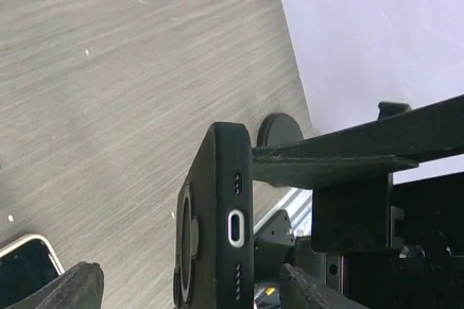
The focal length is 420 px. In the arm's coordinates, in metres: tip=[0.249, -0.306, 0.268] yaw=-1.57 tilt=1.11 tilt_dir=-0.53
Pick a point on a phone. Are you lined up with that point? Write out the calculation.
Phone: at (215, 241)
Going straight down, the gripper lands at: (189, 268)
Error right in the picture ~ -0.010 m (measured parallel to the ground, though from here the point appears right of the landing spot)
Error up in the picture ~ 0.011 m
Picture right, in the arm's axes = (cos(yaw), sin(yaw)) = (cos(-1.57), sin(-1.57)) = (0.001, -1.000)
Picture up, in the arm's axes = (-sin(yaw), cos(yaw)) = (1.000, 0.001)
Move = error right * picture right + error up * picture up = -0.010 * (0.001, -1.000) + 0.011 * (1.000, 0.001) = (0.011, 0.010) m
Goal = tip + move = (0.249, -0.306) + (0.011, 0.010) = (0.260, -0.296) m
Length of the move = sqrt(0.011**2 + 0.010**2) = 0.015 m
Lined up (within 0.02 m)? 0.015 < 0.02, so yes
